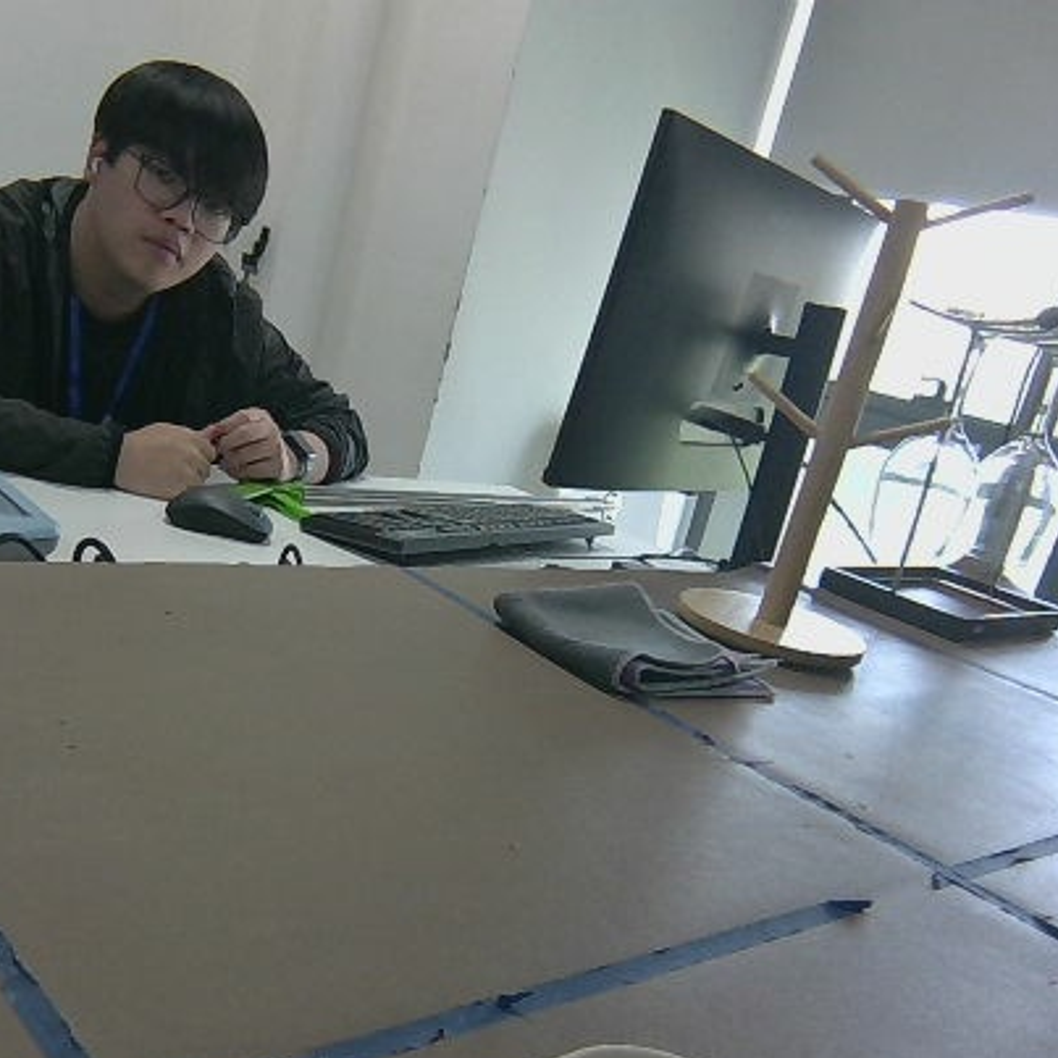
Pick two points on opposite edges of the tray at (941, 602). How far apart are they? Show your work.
Physical size ~ 17.3 cm
Edge pixels: (845, 567), (1041, 636)
Size in the image = sqrt((1041 - 845)**2 + (636 - 567)**2) = 208 px
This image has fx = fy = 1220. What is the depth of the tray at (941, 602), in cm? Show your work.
Distance = focal length * physical size / size in the image = 1220 * 17.3 / 208 = 101.5 cm
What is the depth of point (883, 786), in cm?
60.8
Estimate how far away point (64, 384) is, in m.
1.46
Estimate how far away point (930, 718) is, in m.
0.75
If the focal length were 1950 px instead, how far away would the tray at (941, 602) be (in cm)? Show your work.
Distance = focal length * physical size / size in the image = 1950 * 17.3 / 208 = 162.2 cm
